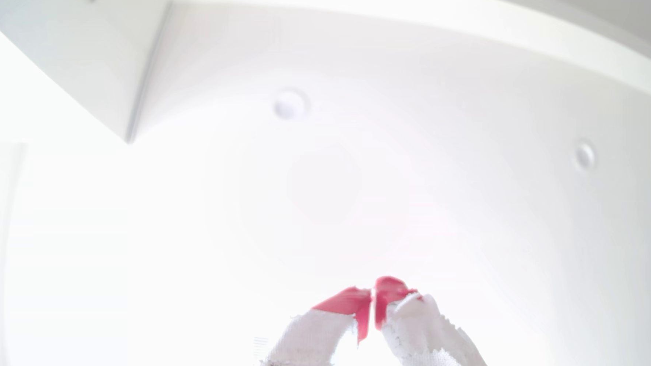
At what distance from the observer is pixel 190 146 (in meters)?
0.480

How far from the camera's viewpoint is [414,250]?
467mm

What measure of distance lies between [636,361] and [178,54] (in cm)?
74.6

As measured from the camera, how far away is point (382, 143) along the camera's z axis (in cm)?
47.9

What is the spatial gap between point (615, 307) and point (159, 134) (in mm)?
609

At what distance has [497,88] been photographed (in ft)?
1.597

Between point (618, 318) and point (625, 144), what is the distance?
236mm

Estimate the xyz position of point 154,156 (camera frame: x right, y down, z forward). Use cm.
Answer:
(-19.2, -3.1, 47.8)

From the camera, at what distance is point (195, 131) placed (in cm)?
48.1

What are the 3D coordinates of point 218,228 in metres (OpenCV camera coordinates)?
(-0.114, 0.048, 0.471)

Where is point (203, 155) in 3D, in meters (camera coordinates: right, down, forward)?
(-0.132, -0.030, 0.478)

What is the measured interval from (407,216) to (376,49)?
18.9cm

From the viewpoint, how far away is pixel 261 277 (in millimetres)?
465

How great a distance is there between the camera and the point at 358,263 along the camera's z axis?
46.5cm

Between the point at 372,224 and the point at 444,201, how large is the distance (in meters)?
0.082

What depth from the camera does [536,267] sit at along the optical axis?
465 millimetres

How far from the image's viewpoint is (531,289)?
462 mm

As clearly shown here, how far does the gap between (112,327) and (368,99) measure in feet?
1.306
